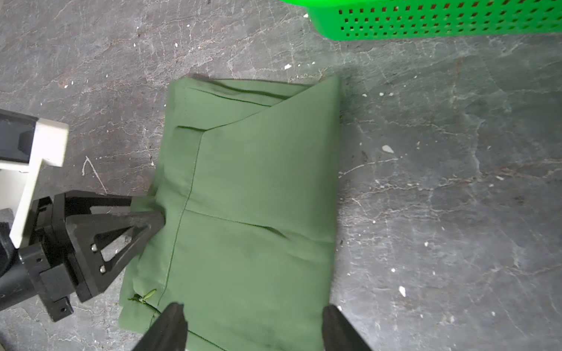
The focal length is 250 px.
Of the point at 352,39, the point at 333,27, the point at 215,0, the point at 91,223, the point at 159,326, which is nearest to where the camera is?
the point at 159,326

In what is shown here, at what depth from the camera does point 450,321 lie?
19.5 cm

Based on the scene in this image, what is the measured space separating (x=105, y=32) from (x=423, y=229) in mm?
458

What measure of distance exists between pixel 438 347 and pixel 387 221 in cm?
8.7

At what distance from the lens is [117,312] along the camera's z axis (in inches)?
10.42

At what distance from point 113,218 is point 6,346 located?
0.304 metres

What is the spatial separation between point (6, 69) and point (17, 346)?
43.2 centimetres

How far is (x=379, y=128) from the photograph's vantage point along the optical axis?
22.6 centimetres

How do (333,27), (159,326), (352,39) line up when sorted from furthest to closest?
(352,39)
(333,27)
(159,326)

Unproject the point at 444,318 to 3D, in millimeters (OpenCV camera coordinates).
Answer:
(117, 97, 196)

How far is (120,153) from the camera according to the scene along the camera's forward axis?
0.981 feet

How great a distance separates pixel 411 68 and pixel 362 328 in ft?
0.672

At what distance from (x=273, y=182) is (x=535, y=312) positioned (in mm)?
196

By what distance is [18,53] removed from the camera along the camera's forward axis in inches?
15.65

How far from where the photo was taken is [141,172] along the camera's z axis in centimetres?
28.5

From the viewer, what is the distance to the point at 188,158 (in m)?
0.259

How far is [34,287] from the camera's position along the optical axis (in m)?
0.166

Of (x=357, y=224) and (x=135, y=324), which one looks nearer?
(x=357, y=224)

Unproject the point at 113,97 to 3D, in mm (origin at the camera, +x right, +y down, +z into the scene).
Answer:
(-228, -99, 317)

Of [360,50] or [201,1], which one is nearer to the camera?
[360,50]

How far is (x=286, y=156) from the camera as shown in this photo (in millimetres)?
231

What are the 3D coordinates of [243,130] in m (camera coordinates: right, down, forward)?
(-0.039, -0.043, 0.249)

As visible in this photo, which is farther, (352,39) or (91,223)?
(352,39)
